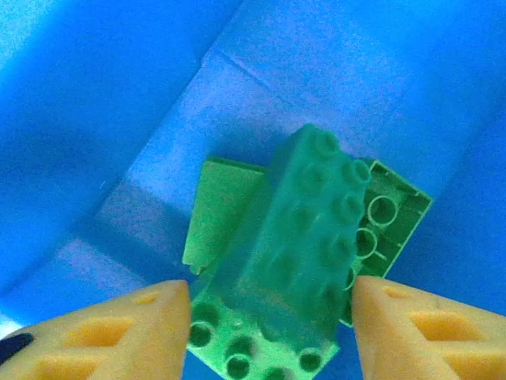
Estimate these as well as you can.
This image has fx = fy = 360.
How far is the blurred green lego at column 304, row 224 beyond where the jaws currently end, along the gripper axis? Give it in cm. Along the gripper's pointing direction, the blurred green lego at column 304, row 224 lies ahead of the fingertips by 1.5 cm.
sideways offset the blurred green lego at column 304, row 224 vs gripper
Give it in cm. Lining my fingers up with the blurred green lego at column 304, row 224 takes a sideways move of 0.9 cm to the right.
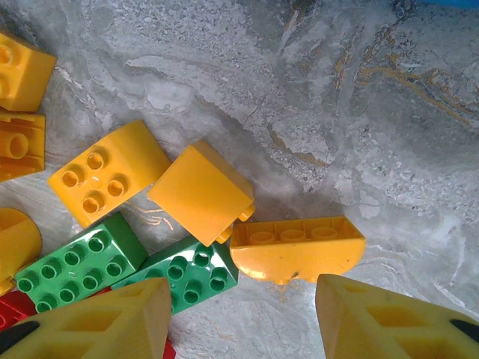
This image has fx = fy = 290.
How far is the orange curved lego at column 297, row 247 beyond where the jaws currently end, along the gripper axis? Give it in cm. Along the gripper's pointing direction, the orange curved lego at column 297, row 247 lies ahead of the fingertips by 4.0 cm.
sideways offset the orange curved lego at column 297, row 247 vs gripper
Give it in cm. Lining my fingers up with the orange curved lego at column 297, row 247 takes a sideways move of 2.6 cm to the right.
